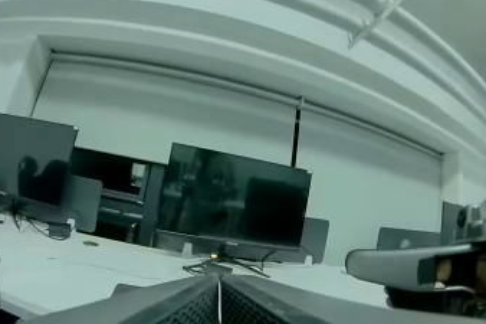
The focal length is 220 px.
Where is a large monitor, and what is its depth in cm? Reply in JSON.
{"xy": [220, 198], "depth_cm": 83.6}
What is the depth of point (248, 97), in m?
1.325
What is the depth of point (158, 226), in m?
0.801
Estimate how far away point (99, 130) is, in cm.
117.8
